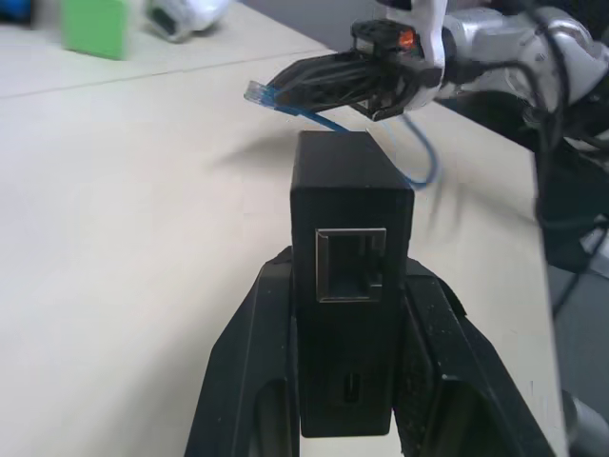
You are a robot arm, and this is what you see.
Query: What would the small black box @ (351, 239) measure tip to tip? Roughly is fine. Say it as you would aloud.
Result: Seven centimetres.
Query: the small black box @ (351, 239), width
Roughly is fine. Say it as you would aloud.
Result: Two centimetres.
